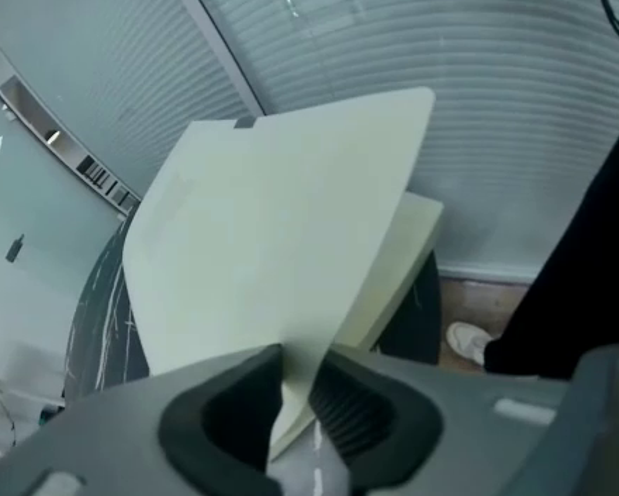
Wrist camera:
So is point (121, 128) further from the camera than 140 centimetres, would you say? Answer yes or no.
No.

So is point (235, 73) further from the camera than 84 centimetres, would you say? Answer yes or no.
No.

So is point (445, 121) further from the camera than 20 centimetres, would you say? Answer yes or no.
Yes.

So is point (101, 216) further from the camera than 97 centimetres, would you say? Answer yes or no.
Yes.

